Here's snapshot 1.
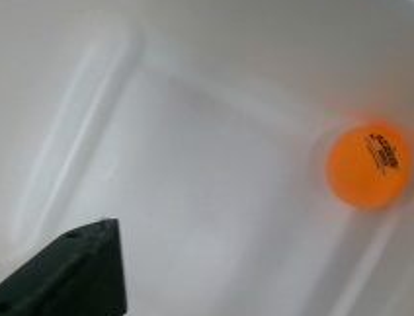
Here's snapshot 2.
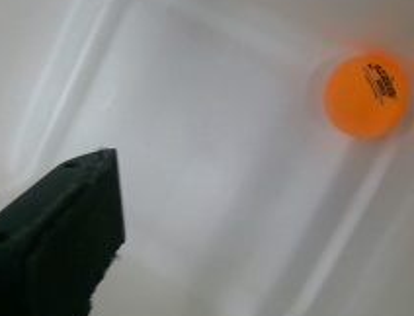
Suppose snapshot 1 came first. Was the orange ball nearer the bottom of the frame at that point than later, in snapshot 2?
Yes.
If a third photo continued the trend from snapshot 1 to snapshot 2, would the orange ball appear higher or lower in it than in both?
Higher.
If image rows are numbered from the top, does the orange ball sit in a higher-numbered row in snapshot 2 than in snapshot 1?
No.
